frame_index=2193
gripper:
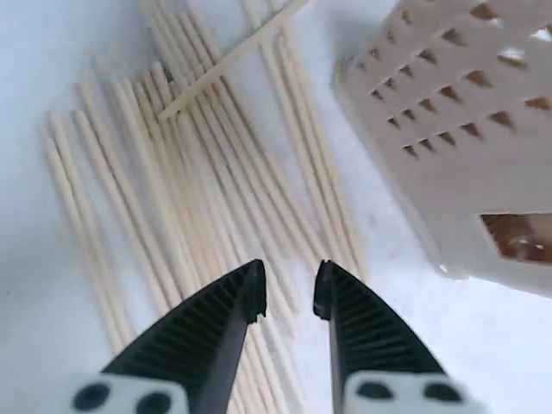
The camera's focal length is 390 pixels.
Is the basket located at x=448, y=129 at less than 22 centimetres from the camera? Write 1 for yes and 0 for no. 1
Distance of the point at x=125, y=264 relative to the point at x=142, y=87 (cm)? 9.3 centimetres.
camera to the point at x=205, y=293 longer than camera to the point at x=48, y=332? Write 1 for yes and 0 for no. 0
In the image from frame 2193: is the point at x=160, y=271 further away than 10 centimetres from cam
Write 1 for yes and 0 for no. 1
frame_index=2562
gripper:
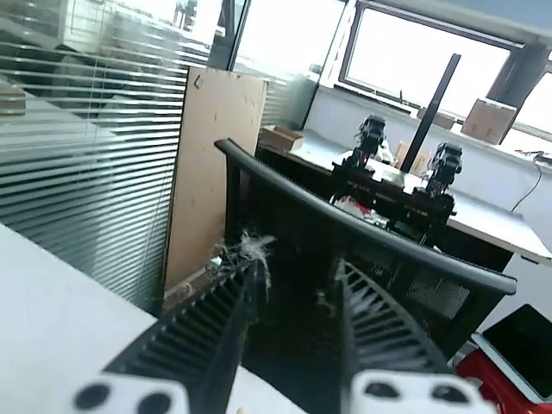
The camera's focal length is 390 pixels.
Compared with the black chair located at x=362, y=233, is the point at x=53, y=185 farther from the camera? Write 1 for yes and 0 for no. 1
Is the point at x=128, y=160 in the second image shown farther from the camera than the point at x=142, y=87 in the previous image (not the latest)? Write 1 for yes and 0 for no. 1
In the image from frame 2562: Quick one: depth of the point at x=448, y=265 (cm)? 49.9 centimetres.
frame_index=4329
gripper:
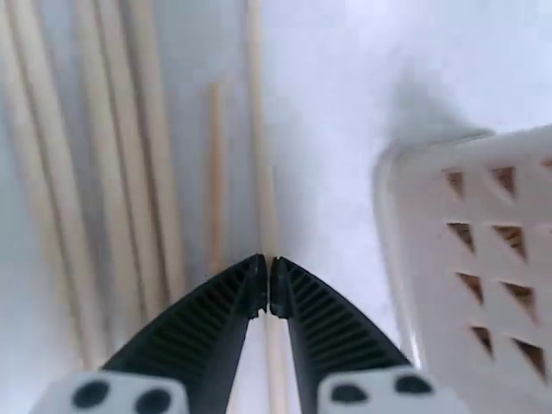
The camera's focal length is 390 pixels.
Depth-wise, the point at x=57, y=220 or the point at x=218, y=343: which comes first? The point at x=218, y=343.
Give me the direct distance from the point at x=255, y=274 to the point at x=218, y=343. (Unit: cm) 3.1 centimetres.
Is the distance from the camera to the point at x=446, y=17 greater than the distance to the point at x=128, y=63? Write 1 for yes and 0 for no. 1
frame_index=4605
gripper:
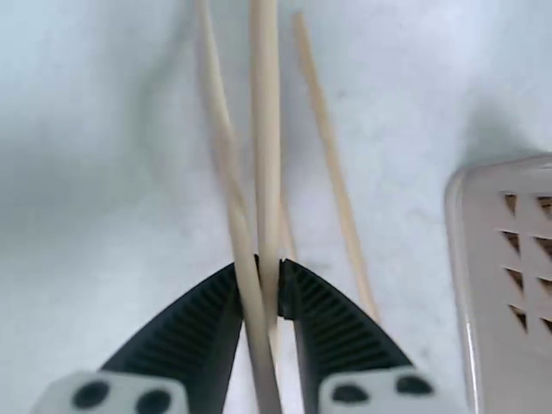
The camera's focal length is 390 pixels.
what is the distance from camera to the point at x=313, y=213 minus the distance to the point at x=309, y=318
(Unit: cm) 6.8 centimetres.
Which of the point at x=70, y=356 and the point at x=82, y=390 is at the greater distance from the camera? The point at x=70, y=356.
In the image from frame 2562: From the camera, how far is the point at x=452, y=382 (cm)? 7.8 centimetres.
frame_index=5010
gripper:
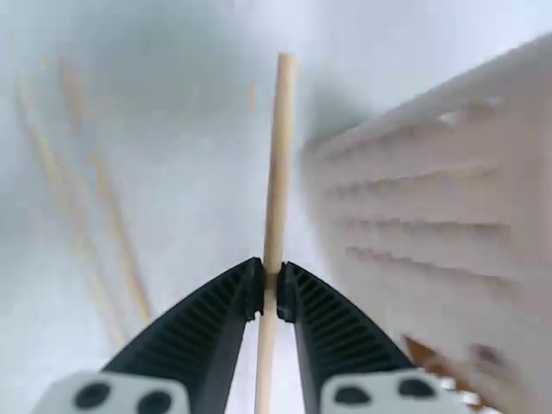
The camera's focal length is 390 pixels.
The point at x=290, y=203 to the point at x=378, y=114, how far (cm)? 7.1 centimetres.
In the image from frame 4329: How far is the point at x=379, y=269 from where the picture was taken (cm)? 15.8 centimetres.
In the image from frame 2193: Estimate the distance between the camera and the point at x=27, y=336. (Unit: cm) 19.3 centimetres.
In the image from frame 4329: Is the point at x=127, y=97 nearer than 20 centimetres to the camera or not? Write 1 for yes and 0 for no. 1
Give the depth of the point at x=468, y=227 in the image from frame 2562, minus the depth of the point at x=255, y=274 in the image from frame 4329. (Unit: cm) 123.2 centimetres.
